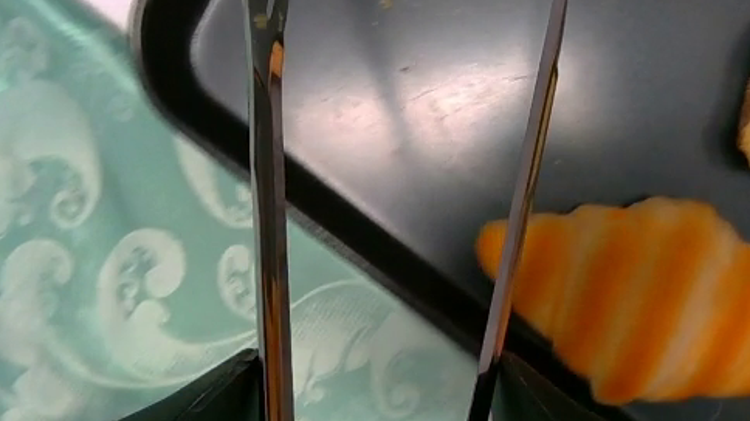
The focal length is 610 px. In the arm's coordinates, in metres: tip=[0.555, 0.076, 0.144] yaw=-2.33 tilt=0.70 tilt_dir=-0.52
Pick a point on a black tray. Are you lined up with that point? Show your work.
Black tray: pixel (651, 42)
Where the gripper would land if it went straight down: (440, 281)
Gap right in the image ≈ 0.078 m
Gap up in the image ≈ 0.095 m
Image right, in the arm's axes = (cos(yaw), sin(yaw)) = (cos(-2.33), sin(-2.33)) = (-0.688, -0.725)
Image up, in the arm's axes = (-sin(yaw), cos(yaw)) = (0.725, -0.688)
Move = gap right * image right + gap up * image up = 0.078 * (-0.688, -0.725) + 0.095 * (0.725, -0.688) = (0.015, -0.122) m
Target = tip + move = (0.555, 0.076) + (0.015, -0.122) = (0.570, -0.046) m
Length of the move = sqrt(0.015^2 + (-0.122)^2) = 0.123 m
Lined up (within 0.02 m)? 0.123 >= 0.02, so no
